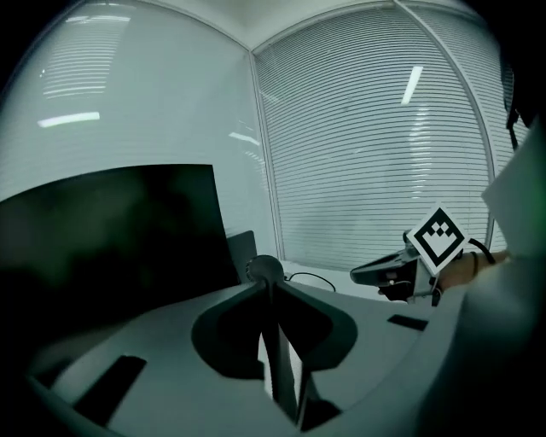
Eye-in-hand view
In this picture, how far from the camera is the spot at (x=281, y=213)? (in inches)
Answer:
29.3 in.
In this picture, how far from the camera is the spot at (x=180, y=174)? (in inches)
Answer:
7.8 in.
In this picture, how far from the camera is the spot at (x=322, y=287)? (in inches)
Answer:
17.7 in.
